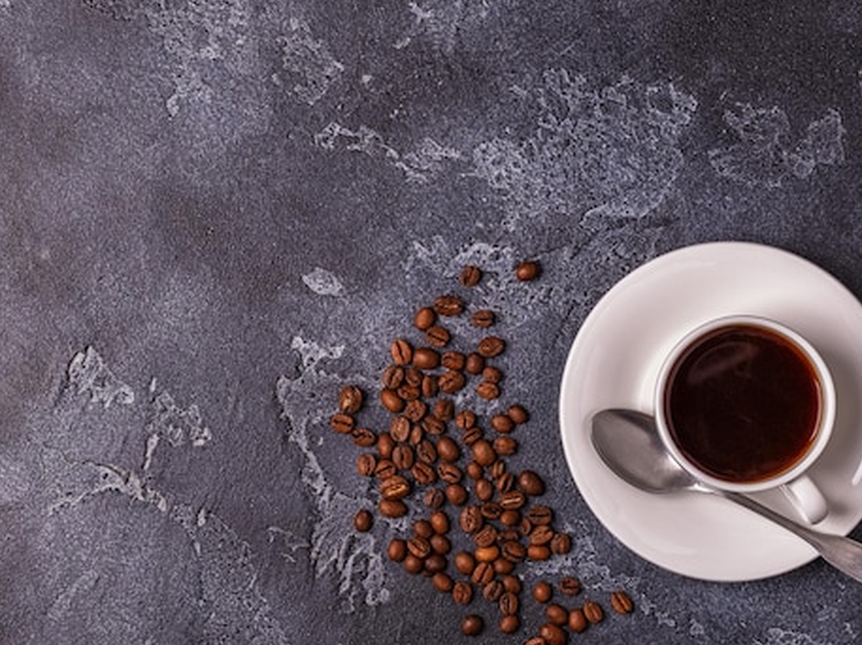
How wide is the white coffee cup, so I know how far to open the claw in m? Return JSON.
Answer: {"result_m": 0.076}
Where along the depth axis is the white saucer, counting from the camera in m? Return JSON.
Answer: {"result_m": 0.788}
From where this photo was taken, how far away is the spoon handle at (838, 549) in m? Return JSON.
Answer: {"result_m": 0.771}
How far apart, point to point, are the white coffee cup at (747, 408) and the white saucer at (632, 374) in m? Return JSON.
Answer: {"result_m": 0.053}
